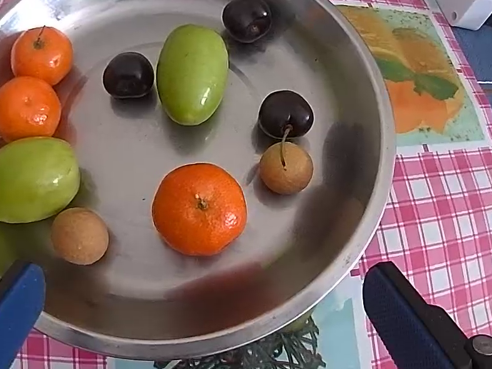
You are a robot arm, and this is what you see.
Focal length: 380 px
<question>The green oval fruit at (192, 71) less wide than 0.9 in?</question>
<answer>No.</answer>
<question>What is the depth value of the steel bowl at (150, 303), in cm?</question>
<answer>Approx. 16.1 cm.</answer>
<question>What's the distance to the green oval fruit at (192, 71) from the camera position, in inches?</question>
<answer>Approx. 7.1 in.</answer>
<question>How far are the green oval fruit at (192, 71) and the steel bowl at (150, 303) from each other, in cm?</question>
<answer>Approx. 10.9 cm.</answer>
